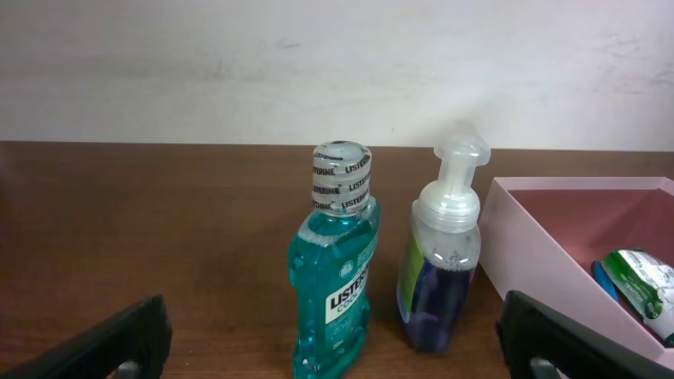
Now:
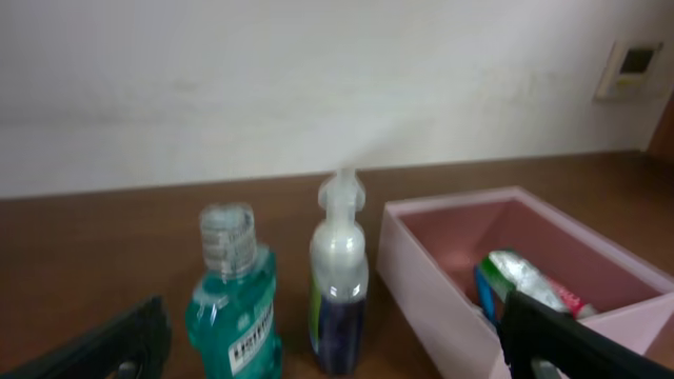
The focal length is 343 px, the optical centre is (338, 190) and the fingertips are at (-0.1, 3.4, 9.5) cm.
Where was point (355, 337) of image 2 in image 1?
[452, 314]
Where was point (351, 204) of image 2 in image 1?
[474, 158]
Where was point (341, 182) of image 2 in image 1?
[464, 135]
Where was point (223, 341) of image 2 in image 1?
[324, 284]
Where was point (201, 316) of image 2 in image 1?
[305, 252]
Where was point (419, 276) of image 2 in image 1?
[534, 258]
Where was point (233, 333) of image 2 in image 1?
[335, 277]
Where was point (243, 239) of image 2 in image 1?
[358, 175]
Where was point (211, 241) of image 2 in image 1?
[324, 171]
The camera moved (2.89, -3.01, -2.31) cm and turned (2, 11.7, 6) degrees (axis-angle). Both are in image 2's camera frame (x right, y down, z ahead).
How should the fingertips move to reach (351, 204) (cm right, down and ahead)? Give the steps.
Match in image 1: (474, 158)
Lens distortion: small
With the camera's turn undone = (474, 158) rotated by (-2, -11.7, -6) degrees = (395, 162)
Shift in x = 395 - 351 = 44 px
Pixels from centre = 395 - 338 = 57 px
Depth = (focal length × move right - pixels from centre × move ahead) / shift = (343 × 2.89 - 57 × (-2.31)) / 44 = (991.27 - (-131.67)) / 44 = 1122.94 / 44 = 25.5 cm
Right of the camera = (x - centre x) × depth / focal length = (351 - 338) × 25.5 / 343 = 1.0 cm
Down from the camera = (y - centre y) × depth / focal length = (204 - 190) × 25.5 / 343 = 1.0 cm
From the fingertips = (right, down, depth) - fingertips = (1.0, 1.0, 25.5) - (-0.1, 3.4, 9.5) = (1.1, -2.4, 16.0) cm
Between the fingers? no
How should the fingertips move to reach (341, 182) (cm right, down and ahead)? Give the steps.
Match in image 1: (464, 135)
Lens distortion: small
With the camera's turn undone = (464, 135) rotated by (-2, -11.7, -6) degrees = (383, 141)
Shift in x = 383 - 341 = 42 px
Pixels from centre = 383 - 338 = 45 px
Depth = (focal length × move right - pixels from centre × move ahead) / shift = (343 × 2.89 - 45 × (-2.31)) / 42 = (991.27 - (-103.95)) / 42 = 1095.22 / 42 = 26.1 cm
Right of the camera = (x - centre x) × depth / focal length = (341 - 338) × 26.1 / 343 = 0.2 cm
Down from the camera = (y - centre y) × depth / focal length = (182 - 190) × 26.1 / 343 = -0.6 cm
From the fingertips = (right, down, depth) - fingertips = (0.2, -0.6, 26.1) - (-0.1, 3.4, 9.5) = (0.3, -4.0, 16.6) cm
Between the fingers? no
